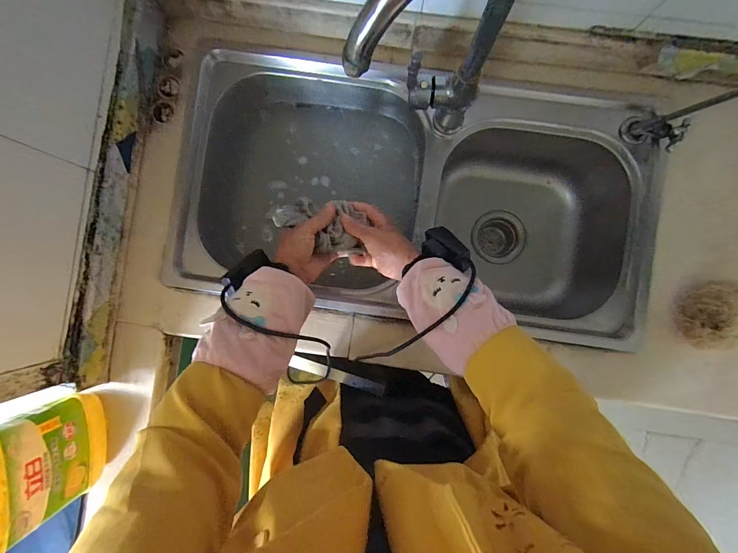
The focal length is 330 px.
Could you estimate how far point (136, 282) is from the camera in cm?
54.7

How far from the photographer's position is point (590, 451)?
0.229 meters

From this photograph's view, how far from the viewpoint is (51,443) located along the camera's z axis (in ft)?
1.443

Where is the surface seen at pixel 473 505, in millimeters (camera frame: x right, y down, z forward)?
(78, 171, 246)

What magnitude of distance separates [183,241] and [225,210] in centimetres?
10.2

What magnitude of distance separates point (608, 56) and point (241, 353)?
0.662 m

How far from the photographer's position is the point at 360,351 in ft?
1.774

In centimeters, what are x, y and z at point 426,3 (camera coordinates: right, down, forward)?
(8.4, -39.6, 48.0)

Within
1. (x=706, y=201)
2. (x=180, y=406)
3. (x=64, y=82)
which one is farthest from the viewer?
(x=706, y=201)

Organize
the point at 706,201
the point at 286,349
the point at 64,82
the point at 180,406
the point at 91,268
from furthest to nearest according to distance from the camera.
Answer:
the point at 706,201 > the point at 91,268 > the point at 64,82 > the point at 286,349 > the point at 180,406

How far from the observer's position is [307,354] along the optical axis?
1.729ft

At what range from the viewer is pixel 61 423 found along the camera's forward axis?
457 millimetres

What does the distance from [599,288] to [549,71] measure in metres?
0.366

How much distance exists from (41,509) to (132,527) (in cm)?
36.9

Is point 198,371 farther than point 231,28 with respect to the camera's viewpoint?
No

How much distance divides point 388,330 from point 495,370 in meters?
0.230

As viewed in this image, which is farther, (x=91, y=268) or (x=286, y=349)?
(x=91, y=268)

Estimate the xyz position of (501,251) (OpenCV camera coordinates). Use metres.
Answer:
(0.284, -0.054, 0.706)

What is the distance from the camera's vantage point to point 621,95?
535 millimetres

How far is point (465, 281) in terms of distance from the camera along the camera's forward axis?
0.380 m

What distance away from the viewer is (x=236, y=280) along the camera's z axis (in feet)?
1.311

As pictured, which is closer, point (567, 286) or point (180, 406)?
point (180, 406)

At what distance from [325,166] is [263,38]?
0.219 meters
